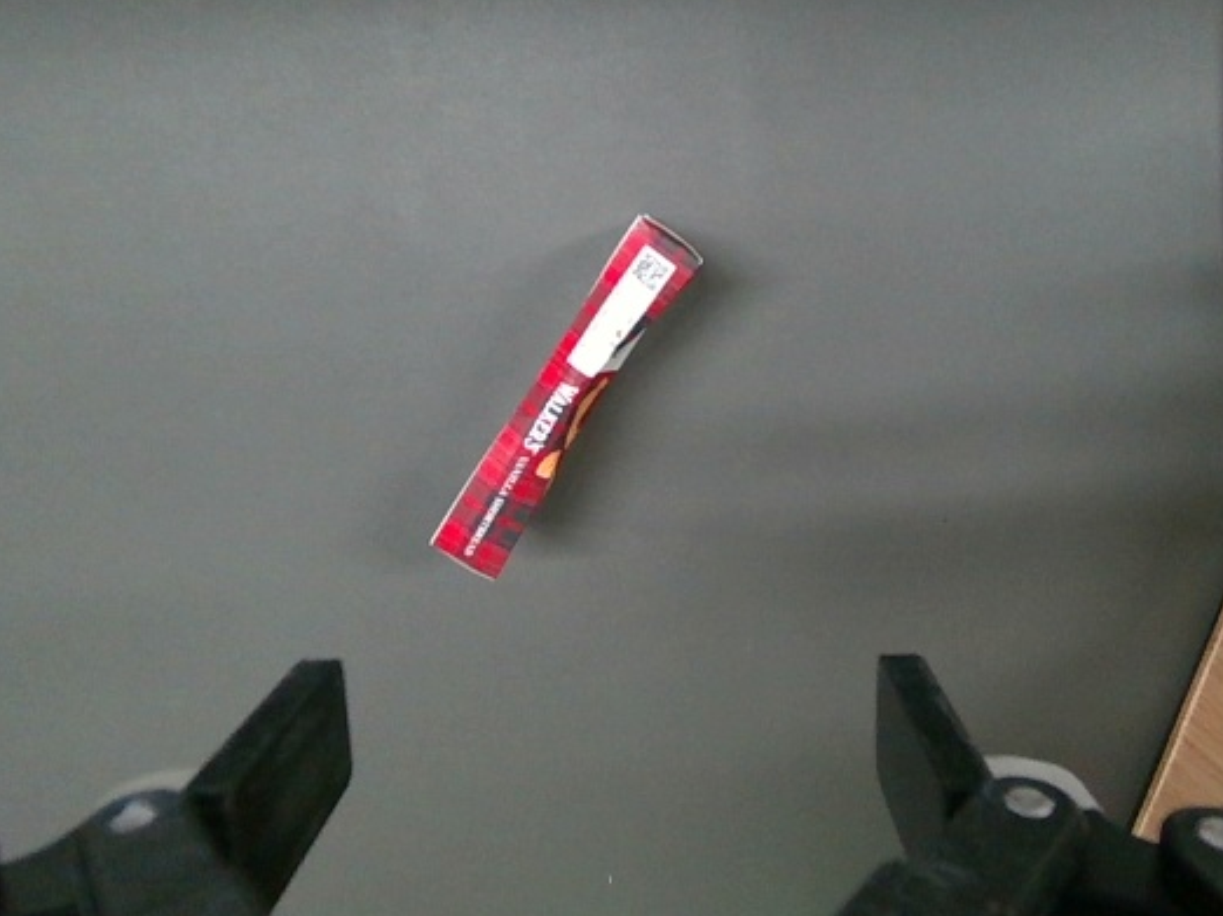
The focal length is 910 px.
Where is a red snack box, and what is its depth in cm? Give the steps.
Pixel: (568, 425)
Edge pixels: (458, 561), (673, 234)
Apparent span = √((673 - 458)² + (561 - 234)²) = 391 px
Physical span ≈ 21.6 cm
Depth = focal length × physical span / apparent span = 910 × 21.6 / 391 = 50.3 cm
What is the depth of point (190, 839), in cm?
9.4
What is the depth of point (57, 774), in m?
0.601
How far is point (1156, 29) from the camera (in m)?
0.538
